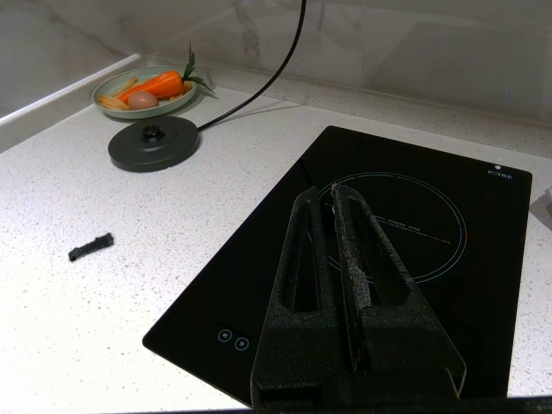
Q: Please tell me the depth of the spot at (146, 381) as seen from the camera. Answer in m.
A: about 0.331 meters
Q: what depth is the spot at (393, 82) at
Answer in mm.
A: about 569 millimeters
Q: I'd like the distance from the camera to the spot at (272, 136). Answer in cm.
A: about 59.3 centimeters
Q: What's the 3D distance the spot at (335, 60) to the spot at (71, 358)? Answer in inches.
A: about 20.9 inches
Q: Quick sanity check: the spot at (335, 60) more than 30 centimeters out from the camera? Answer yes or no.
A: yes
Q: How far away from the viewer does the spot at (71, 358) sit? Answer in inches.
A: about 13.9 inches
